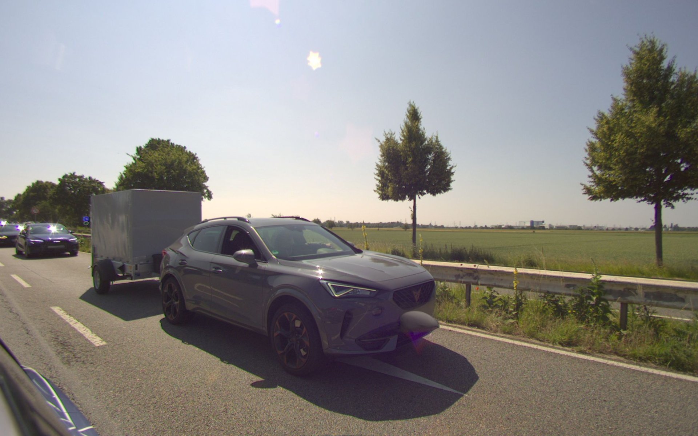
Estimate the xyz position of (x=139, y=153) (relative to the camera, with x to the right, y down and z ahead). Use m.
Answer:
(-26.18, -7.90, 46.50)

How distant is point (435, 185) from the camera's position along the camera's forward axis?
72.7 ft

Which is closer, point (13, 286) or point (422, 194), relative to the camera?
point (13, 286)

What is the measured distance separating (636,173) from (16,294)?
20091mm

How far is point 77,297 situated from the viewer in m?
7.28

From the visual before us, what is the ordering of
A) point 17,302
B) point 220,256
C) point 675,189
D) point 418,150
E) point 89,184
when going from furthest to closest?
point 89,184 > point 418,150 > point 675,189 > point 17,302 > point 220,256

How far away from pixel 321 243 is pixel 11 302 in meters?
6.24

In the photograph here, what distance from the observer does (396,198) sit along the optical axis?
22154 mm

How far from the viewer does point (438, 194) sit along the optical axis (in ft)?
75.8

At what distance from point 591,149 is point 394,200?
34.4ft

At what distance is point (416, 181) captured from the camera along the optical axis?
21.8 metres

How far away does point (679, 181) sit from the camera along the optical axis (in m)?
14.9

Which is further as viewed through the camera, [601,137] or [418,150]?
[418,150]

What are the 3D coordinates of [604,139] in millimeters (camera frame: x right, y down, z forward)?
(10993, -3153, 15275)

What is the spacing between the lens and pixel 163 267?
5346 millimetres

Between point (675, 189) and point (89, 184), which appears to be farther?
point (89, 184)

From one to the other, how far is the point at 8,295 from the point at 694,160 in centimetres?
2197

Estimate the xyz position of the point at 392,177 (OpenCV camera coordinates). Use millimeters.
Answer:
(3119, -2460, 23115)

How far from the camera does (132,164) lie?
45.2 meters

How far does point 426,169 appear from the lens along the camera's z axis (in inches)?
918

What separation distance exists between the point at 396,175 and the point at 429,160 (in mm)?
2545

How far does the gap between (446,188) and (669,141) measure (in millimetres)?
11280

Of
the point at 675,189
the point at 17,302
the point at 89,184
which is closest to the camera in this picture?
the point at 17,302
